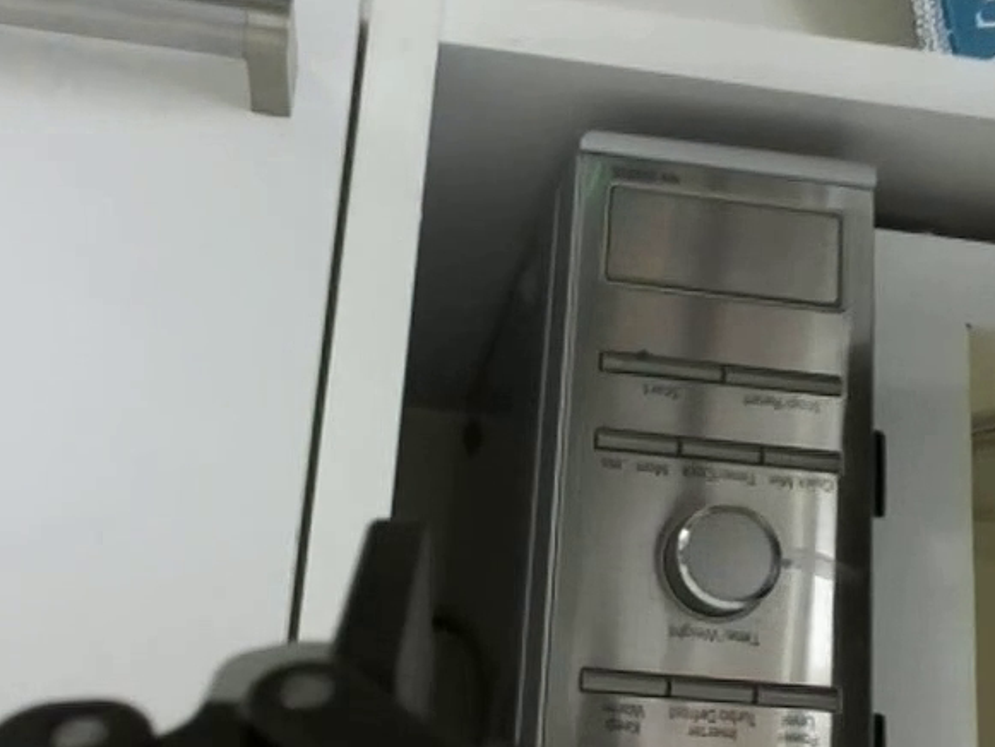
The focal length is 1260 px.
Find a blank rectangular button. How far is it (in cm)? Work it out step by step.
Location: (745, 376)
Opposite edges: (724, 374), (844, 386)
Apparent span = √((844 - 724)² + (386 - 374)²) = 121 px
Real span ≈ 3.3 cm
Depth = focal length × real span / apparent span = 1260 × 3.3 / 121 = 34.4 cm
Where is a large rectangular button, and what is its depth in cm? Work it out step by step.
Location: (624, 364)
Opposite edges: (599, 360), (722, 373)
Apparent span = √((722 - 599)² + (373 - 360)²) = 124 px
Real span ≈ 3.3 cm
Depth = focal length × real span / apparent span = 1260 × 3.3 / 124 = 33.5 cm
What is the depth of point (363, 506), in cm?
30.8
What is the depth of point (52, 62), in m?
0.321
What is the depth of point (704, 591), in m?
0.319
